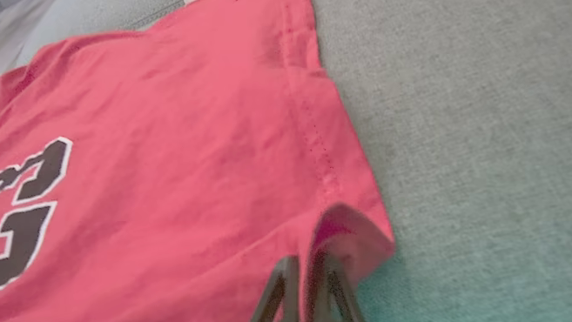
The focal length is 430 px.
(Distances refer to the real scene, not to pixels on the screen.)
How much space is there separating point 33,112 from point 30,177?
2.88 inches

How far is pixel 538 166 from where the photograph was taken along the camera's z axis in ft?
0.41

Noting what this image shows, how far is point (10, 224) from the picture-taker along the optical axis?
200mm

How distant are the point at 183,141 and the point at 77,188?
2.19 inches

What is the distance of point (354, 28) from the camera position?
21.2cm

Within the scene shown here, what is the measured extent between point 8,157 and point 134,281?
162 mm

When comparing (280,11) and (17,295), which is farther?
(280,11)

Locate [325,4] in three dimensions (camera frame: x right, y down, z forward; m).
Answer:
(0.021, -0.082, 0.244)

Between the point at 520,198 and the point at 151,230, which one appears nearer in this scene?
the point at 520,198

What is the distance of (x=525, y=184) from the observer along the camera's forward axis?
0.402 ft

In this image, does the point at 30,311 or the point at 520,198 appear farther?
the point at 30,311

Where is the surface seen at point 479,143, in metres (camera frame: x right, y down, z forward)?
(0.062, -0.006, 0.138)

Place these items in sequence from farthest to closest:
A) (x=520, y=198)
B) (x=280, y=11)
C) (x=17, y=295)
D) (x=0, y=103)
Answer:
1. (x=0, y=103)
2. (x=280, y=11)
3. (x=17, y=295)
4. (x=520, y=198)

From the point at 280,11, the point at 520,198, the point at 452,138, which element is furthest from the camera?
the point at 280,11

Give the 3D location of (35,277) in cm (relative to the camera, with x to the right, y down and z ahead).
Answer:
(-9.9, 4.6, 16.7)

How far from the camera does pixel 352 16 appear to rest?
0.22 metres

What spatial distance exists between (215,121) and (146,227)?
52mm

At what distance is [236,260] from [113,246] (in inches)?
2.43

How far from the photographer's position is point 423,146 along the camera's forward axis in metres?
0.14

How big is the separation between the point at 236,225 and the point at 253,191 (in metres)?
0.01

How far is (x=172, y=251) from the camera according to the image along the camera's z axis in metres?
0.15

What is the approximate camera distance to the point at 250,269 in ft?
0.41

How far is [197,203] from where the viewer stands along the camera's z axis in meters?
0.16
